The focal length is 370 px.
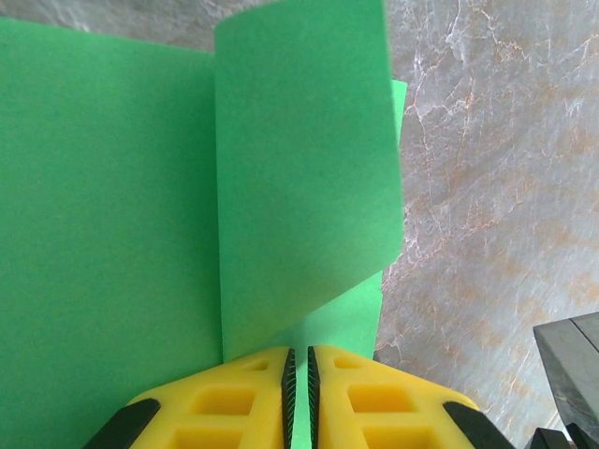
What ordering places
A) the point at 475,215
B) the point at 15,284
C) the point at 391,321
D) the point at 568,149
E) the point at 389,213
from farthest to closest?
the point at 568,149 → the point at 475,215 → the point at 391,321 → the point at 389,213 → the point at 15,284

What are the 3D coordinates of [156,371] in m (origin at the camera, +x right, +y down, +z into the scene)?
(-0.026, 0.027, 0.069)

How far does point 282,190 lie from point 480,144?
101mm

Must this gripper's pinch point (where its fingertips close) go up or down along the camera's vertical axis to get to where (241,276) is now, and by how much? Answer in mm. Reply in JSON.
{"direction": "up", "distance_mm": 24}

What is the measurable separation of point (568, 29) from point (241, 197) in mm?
188

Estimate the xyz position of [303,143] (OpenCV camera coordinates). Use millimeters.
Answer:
(2, -15, 68)

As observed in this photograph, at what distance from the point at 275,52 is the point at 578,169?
262mm

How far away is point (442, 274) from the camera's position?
0.466 feet

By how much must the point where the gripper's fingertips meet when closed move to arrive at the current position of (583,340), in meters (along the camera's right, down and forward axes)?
(0.075, -0.004, 0.003)

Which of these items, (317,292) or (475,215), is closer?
(317,292)

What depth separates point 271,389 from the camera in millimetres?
68

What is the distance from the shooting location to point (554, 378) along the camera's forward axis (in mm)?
109

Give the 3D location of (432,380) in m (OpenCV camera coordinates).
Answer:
(0.061, 0.069, 0.162)

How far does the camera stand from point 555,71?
17.1cm

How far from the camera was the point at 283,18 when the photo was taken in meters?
0.060

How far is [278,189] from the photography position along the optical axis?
0.070 m

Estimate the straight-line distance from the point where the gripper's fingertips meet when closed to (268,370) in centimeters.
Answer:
2.1

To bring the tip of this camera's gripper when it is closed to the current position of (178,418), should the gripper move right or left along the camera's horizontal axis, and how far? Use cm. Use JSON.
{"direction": "left", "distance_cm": 2.0}

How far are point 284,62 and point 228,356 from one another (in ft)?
0.198

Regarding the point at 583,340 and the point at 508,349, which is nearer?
the point at 583,340

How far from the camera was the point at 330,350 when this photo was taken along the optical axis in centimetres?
8.5

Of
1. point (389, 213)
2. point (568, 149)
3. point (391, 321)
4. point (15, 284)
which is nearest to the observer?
point (15, 284)

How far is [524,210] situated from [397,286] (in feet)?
0.367

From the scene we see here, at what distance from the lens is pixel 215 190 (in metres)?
0.069

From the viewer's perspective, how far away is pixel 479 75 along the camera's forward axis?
0.408ft

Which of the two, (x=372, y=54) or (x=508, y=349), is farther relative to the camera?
(x=508, y=349)
